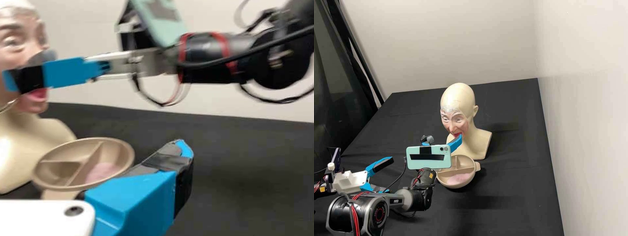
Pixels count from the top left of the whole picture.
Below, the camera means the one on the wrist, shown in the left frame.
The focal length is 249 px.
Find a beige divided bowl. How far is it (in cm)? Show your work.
Location: (122, 149)
Edge pixels: (37, 186), (126, 142)
Apparent size = sqrt((126 - 37)^2 + (186 - 142)^2) = 99 px
Actual size: about 17.2 cm
Distance = focal length * actual size / apparent size = 249 * 17.2 / 99 = 43.3 cm
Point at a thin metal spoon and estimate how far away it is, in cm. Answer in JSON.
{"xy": [6, 106], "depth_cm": 43.2}
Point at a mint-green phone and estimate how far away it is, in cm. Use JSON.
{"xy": [159, 15], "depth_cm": 28.0}
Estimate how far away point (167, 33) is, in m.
0.274
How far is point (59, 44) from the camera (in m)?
0.789
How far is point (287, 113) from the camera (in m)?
0.635
